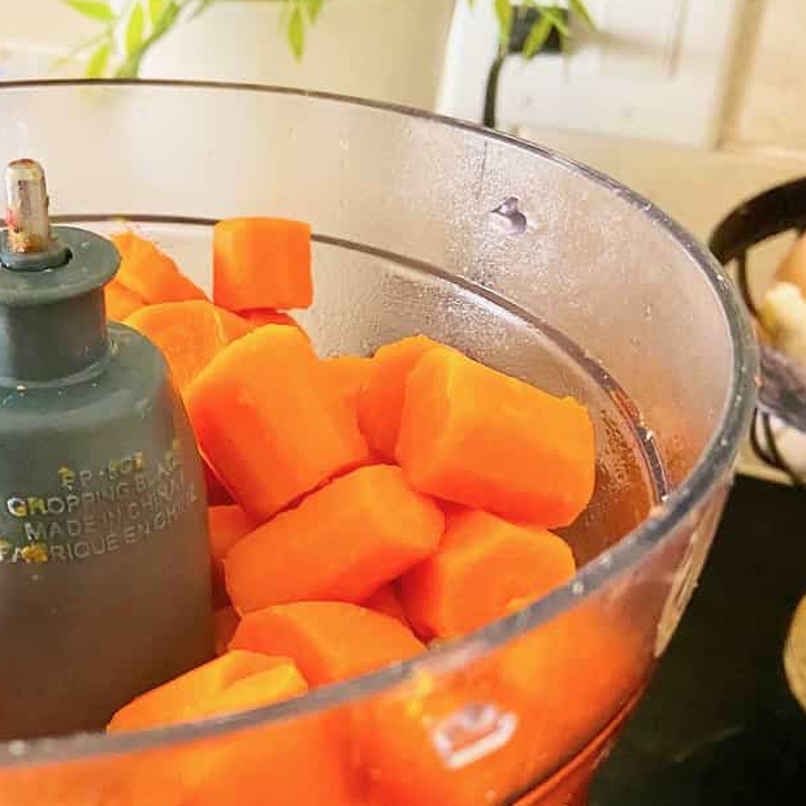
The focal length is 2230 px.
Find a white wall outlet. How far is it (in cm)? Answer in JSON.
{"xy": [638, 7], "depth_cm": 80.1}
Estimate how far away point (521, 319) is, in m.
0.648
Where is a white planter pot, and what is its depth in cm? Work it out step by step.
Pixel: (332, 47)
Endpoints: (147, 53), (445, 44)
Size in the image = √((445 − 147)² + (53 − 44)²) = 298 px
Physical size ≈ 10.1 cm
Depth = focal length × physical size ÷ size in the image = 2230 × 10.1 ÷ 298 = 75.6 cm
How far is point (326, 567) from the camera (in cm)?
57.2
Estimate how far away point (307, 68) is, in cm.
75.4
